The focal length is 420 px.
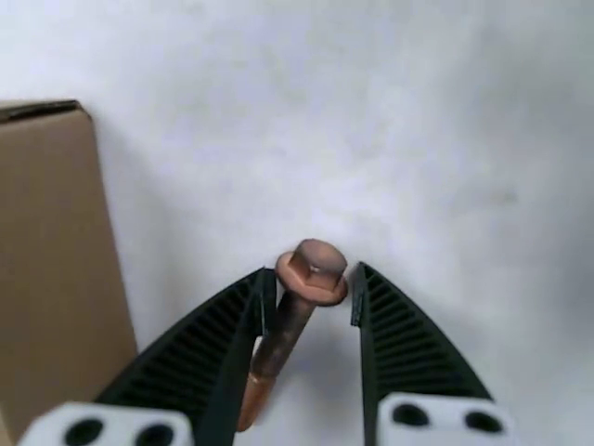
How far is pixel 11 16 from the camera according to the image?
0.115 m

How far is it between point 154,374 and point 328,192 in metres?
0.068

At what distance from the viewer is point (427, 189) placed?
123 millimetres

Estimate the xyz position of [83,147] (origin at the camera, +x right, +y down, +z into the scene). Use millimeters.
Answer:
(-63, -22, 123)

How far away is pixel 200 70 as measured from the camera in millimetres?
116

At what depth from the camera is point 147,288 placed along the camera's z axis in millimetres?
145

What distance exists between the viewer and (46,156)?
108 millimetres

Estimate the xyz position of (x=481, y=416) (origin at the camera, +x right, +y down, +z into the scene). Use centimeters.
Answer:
(3.3, 3.5, 7.7)

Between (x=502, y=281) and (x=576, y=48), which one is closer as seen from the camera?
(x=576, y=48)

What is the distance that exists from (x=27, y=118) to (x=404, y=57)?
97 mm

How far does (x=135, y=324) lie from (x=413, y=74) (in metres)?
0.124

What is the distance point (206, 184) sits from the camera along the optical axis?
12.8cm

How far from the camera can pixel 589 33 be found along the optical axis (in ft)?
0.342

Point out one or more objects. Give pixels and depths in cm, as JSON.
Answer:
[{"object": "copper-coloured hexagonal-headed metal bolt", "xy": [296, 315], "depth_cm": 12.9}]

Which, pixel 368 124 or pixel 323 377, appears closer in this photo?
pixel 368 124

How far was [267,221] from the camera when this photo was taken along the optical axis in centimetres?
13.1

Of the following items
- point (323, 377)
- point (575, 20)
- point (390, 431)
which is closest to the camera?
point (390, 431)

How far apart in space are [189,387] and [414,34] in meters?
0.100
